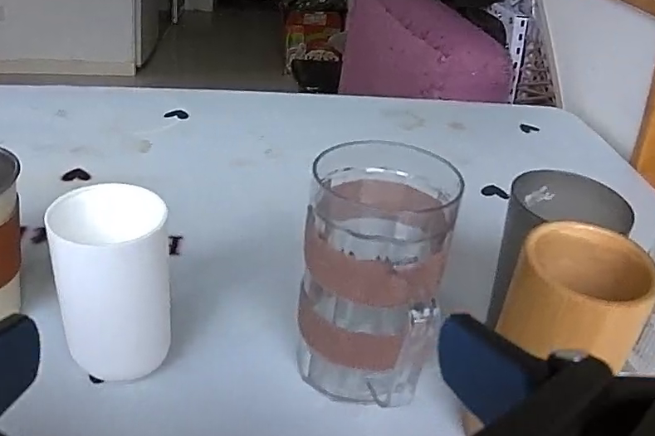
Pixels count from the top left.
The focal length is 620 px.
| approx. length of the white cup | 11 cm. |
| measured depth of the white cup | 29 cm. |
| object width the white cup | 6 cm. |
